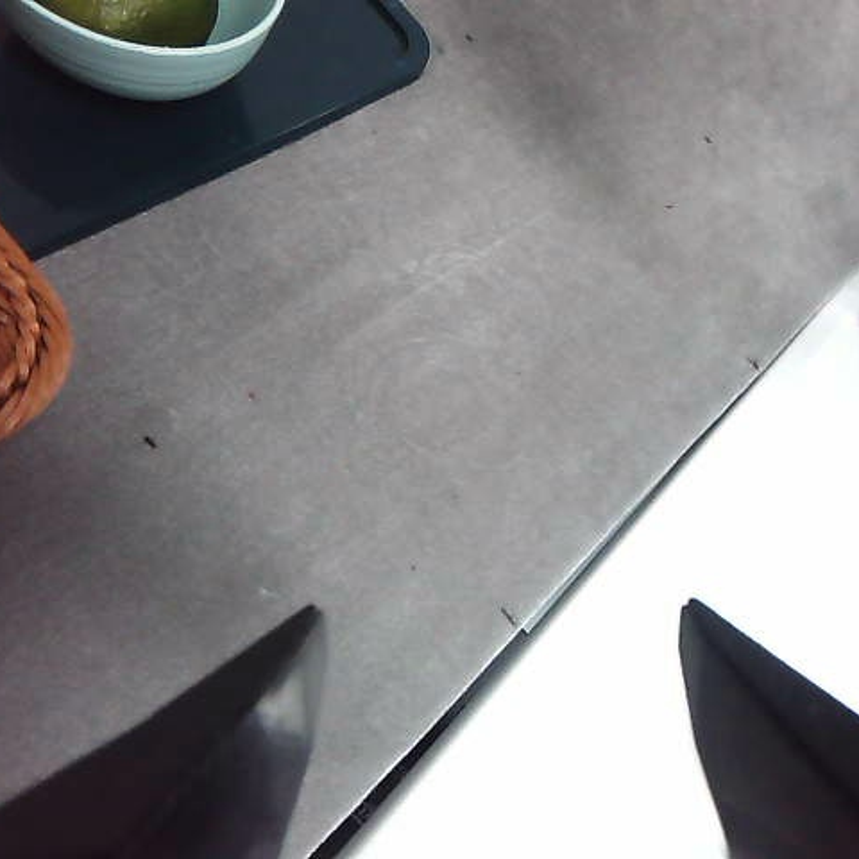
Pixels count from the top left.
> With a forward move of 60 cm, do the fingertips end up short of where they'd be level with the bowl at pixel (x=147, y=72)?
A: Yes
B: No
B
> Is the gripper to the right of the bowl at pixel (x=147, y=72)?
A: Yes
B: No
A
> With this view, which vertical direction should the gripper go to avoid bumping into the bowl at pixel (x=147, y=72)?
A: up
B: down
B
